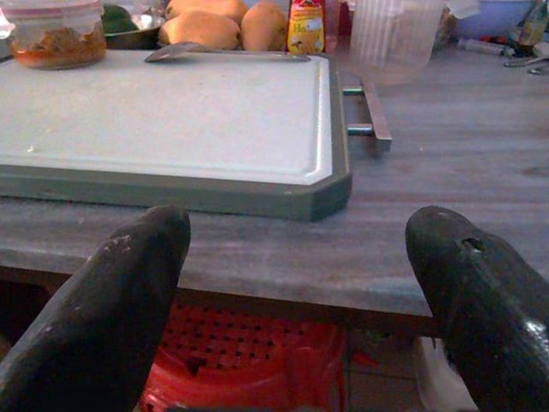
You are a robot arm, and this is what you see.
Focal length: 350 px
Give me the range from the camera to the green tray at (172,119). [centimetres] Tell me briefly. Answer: The estimated depth of the green tray at (172,119) from the camera is 26 cm.
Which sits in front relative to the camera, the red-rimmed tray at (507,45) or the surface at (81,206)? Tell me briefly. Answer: No red-rimmed tray in view, so I can't say.
